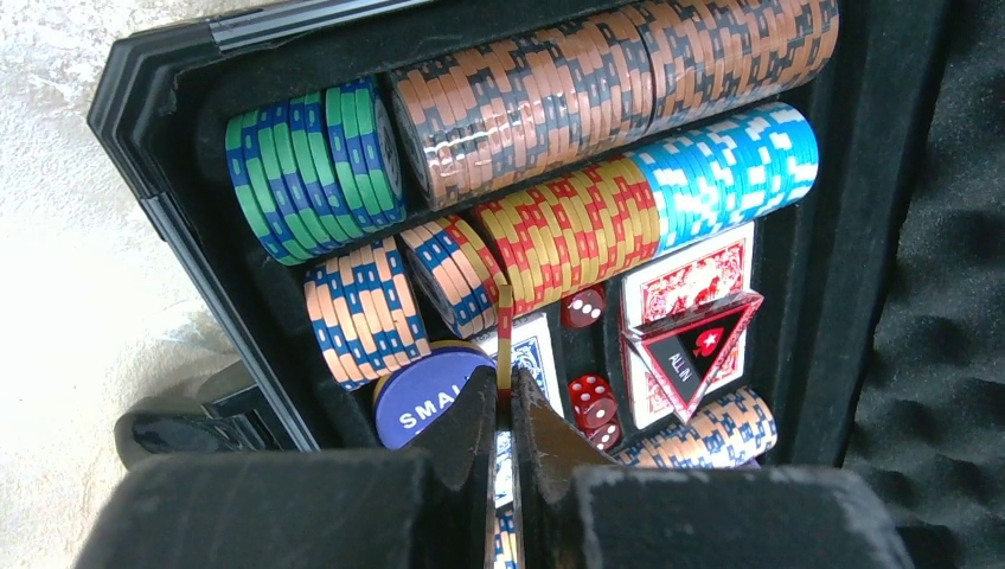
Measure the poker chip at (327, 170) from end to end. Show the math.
Physical span ≈ 3.7 cm
Endpoints: (238, 198), (395, 150)
Apparent span = √((395 − 238)² + (198 − 150)²) = 164 px
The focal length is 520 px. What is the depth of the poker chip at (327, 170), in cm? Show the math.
Depth = focal length × physical span / apparent span = 520 × 3.7 / 164 = 11.7 cm
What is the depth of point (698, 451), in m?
0.253
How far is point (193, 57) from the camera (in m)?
0.095
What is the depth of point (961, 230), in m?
0.192
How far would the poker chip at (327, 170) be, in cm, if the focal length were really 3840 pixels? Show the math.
Depth = focal length × physical span / apparent span = 3840 × 3.7 / 164 = 86.6 cm
